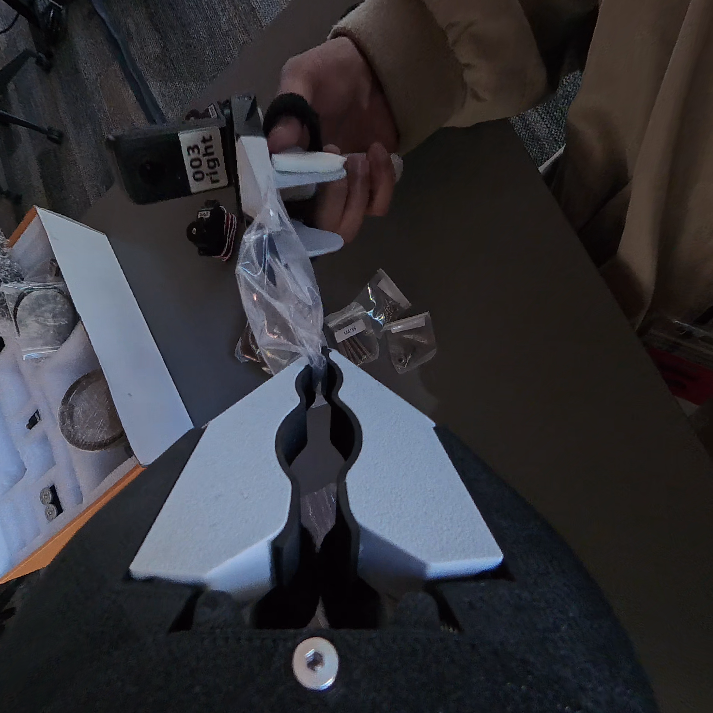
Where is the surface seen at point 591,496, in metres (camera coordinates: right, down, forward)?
(0.165, 0.102, 0.286)

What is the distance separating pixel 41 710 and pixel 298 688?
0.104 feet

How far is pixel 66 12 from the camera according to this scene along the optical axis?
1.885 meters

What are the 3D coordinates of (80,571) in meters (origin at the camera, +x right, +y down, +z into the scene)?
(-0.046, 0.035, 0.057)

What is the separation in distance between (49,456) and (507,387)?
492 mm

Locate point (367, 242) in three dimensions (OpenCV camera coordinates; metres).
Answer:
(0.006, -0.100, 0.368)

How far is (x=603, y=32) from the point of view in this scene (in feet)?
0.854

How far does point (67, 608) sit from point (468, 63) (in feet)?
1.170

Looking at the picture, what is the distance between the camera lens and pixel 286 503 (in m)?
0.073

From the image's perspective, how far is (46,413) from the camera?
0.413m

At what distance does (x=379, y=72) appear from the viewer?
0.282 metres

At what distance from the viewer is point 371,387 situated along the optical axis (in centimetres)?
11.2

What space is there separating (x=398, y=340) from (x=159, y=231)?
0.327 metres

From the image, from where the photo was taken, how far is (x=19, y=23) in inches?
80.00

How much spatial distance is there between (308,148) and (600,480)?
296 millimetres

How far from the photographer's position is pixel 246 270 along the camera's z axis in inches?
5.69

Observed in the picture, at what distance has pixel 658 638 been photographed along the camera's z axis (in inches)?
10.36
